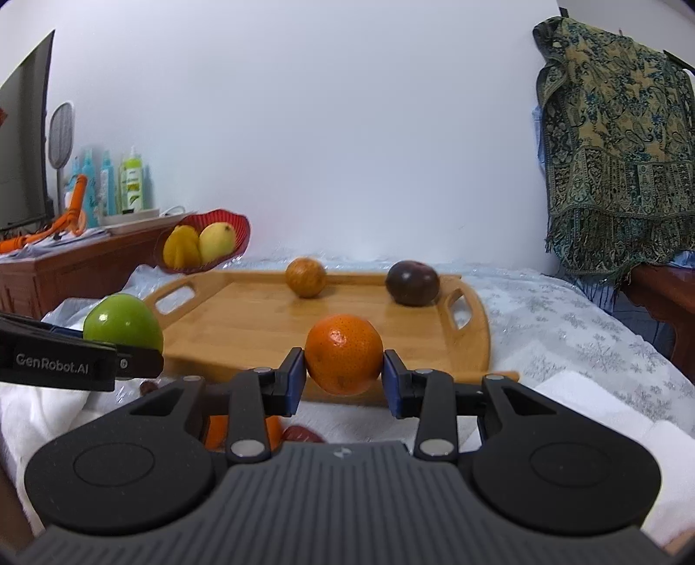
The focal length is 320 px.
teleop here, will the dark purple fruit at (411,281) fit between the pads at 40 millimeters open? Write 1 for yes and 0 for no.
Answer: 0
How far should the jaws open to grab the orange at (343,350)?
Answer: 33 millimeters
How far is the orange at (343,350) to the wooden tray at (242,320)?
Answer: 248 millimeters
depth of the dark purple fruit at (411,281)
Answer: 360 millimeters
